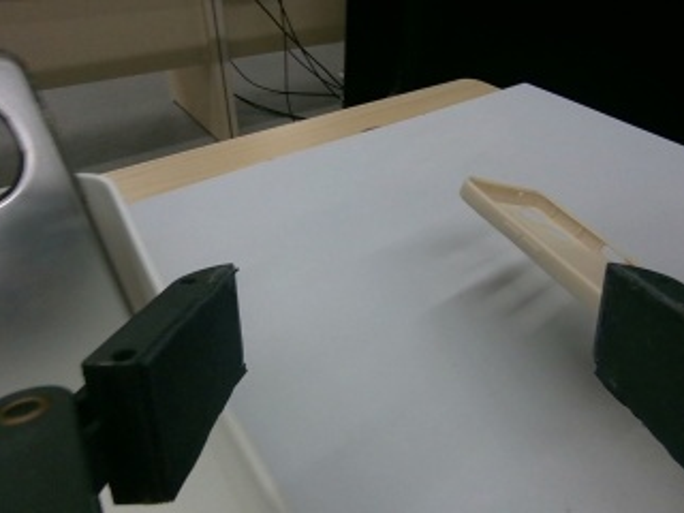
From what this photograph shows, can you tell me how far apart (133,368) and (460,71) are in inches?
58.29

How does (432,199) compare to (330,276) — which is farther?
(432,199)

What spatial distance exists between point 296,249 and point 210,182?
0.120 metres

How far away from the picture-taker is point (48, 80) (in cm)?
143.7

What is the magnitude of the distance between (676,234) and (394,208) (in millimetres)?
241

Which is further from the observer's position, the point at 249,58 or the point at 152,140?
the point at 249,58

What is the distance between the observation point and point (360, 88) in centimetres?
158.0

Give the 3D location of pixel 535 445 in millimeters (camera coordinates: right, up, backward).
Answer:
(99, -97, -229)

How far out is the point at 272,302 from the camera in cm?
30.5

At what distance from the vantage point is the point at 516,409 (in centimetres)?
24.5

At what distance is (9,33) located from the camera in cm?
132.3

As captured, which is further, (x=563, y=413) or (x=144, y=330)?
(x=563, y=413)

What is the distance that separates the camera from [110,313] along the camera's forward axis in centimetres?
24.1

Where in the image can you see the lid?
(543,227)

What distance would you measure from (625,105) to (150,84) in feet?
6.869

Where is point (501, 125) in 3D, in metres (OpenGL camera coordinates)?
(0.182, 0.150, -0.516)

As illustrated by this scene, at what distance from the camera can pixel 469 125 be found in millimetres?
514

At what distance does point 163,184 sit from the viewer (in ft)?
1.472

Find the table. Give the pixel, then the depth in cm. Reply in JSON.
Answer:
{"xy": [358, 281], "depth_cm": 32.2}
